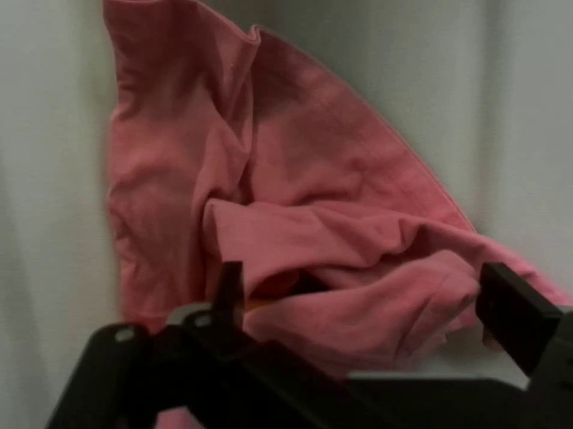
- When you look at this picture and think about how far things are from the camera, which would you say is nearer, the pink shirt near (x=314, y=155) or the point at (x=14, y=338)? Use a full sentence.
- Out of the pink shirt near (x=314, y=155) and the point at (x=14, y=338), closest to the camera is the point at (x=14, y=338).
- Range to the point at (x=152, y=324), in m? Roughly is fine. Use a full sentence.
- Seen from the camera, the point at (x=152, y=324) lies at a depth of 0.25 m.
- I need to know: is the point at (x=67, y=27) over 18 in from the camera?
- Nope.
